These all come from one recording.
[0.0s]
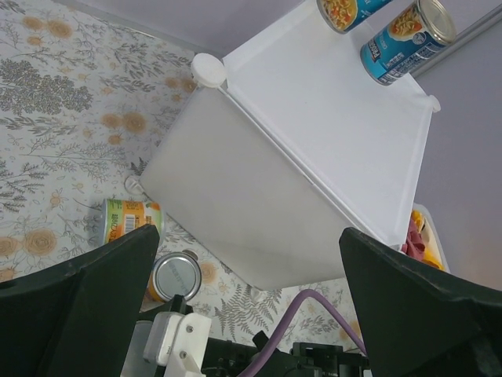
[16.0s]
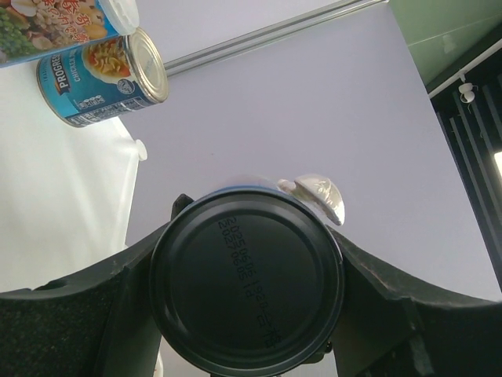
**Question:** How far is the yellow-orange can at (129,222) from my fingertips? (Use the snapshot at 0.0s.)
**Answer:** 34.0 centimeters

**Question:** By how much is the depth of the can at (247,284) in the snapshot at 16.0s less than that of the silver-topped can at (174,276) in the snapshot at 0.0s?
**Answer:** 27.9 centimeters

